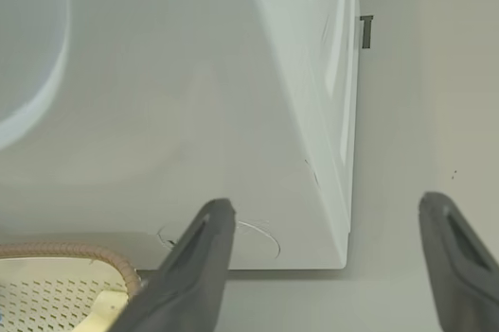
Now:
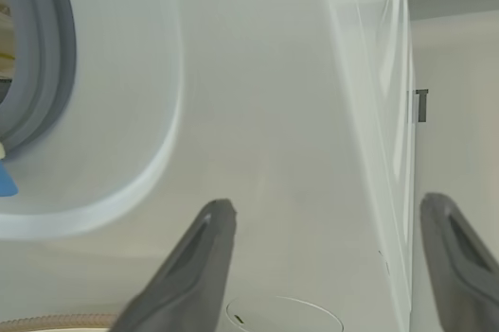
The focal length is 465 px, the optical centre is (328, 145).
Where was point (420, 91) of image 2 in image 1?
[365, 17]
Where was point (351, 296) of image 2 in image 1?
[283, 212]
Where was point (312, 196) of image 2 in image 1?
[229, 101]
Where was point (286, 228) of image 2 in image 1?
[206, 140]
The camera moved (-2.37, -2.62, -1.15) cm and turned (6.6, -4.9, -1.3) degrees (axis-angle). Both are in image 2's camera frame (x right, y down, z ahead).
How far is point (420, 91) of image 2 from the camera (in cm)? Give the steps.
Match in image 1: (365, 17)
Lens distortion: small
With the camera's turn undone = (365, 17) rotated by (-6.6, 4.9, 1.3) degrees = (406, 73)
Disparity in y = 73 - 91 = -18 px
Pixels from centre = 73 - 145 = -72 px
Depth = (focal length * move down - pixels from centre * move ahead) / disparity = (465 * (-2.62) - (-72) * (-1.15)) / (-18) = (-1218.3 - 82.8) / (-18) = -1301.1 / (-18) = 72.3 cm
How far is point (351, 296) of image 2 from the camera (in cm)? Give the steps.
Match in image 1: (283, 212)
Lens distortion: small
With the camera's turn undone = (283, 212) rotated by (-6.6, 4.9, 1.3) degrees = (320, 267)
Disparity in x = 320 - 351 = -31 px
Pixels from centre = 320 - 328 = -8 px
Depth = (focal length * move right - pixels from centre * move ahead) / disparity = (465 * (-2.37) - (-8) * (-1.15)) / (-31) = (-1102.05 - 9.2) / (-31) = -1111.25 / (-31) = 35.8 cm
